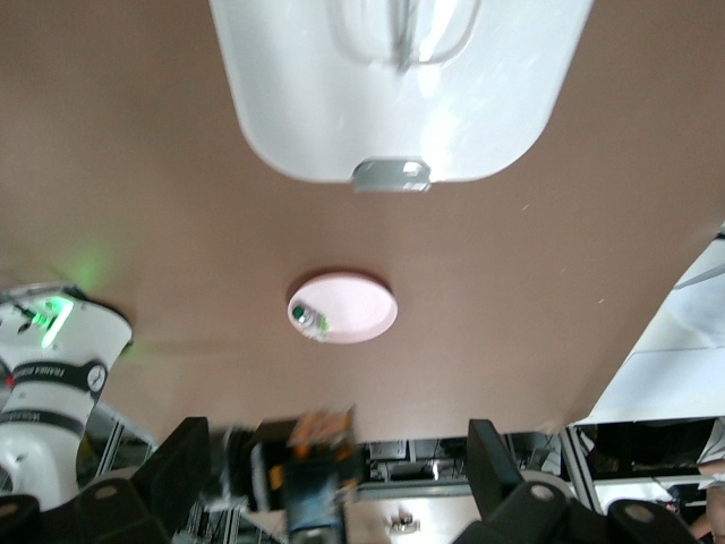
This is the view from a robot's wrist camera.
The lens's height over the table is forty-five centimetres.
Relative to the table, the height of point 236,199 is zero centimetres.
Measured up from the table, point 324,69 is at fifteen centimetres.
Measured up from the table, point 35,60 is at zero centimetres.
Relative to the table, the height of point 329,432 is thirty-three centimetres.
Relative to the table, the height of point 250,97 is fifteen centimetres.
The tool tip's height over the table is thirty-nine centimetres.
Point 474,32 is fifteen centimetres above the table.
